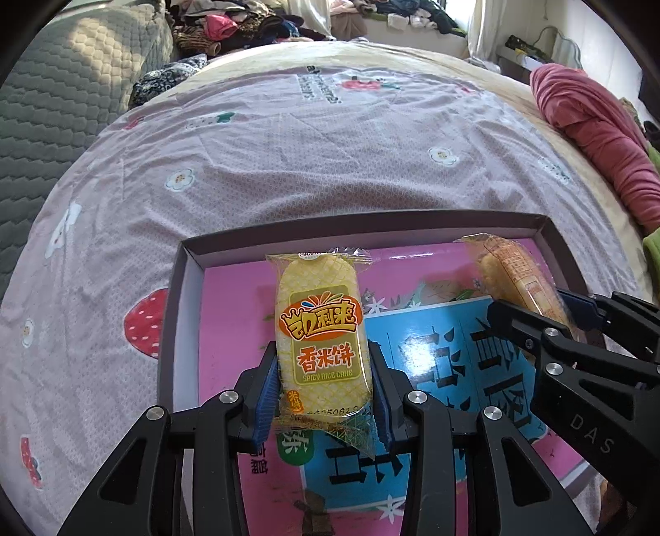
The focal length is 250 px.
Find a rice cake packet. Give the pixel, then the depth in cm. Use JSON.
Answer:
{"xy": [320, 342], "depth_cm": 10.4}

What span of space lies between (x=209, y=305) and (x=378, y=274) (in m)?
0.113

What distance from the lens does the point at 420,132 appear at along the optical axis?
0.247 metres

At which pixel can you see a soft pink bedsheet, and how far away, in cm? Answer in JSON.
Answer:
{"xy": [330, 165], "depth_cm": 21.4}

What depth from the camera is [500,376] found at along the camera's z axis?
13.0 cm

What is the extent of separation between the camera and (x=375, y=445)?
108 millimetres

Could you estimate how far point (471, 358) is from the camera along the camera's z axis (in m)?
0.137

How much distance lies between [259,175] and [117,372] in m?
0.197

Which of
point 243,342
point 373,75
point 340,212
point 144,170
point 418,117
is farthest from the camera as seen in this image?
point 373,75

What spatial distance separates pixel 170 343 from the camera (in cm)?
12.2

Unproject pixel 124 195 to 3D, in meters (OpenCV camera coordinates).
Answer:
(-0.234, -0.101, 0.215)

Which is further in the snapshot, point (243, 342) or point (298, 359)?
point (243, 342)

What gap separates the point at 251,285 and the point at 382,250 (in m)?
0.092

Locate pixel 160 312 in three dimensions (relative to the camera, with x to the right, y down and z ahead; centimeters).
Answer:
(-12.0, 2.2, 15.6)

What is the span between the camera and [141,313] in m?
0.154

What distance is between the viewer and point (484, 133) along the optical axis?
0.251m

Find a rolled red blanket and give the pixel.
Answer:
(598, 136)

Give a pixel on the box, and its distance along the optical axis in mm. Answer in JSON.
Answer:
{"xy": [181, 313], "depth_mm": 136}

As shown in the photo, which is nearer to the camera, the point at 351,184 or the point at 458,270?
the point at 458,270

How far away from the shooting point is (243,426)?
67 millimetres

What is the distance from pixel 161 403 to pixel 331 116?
328 millimetres
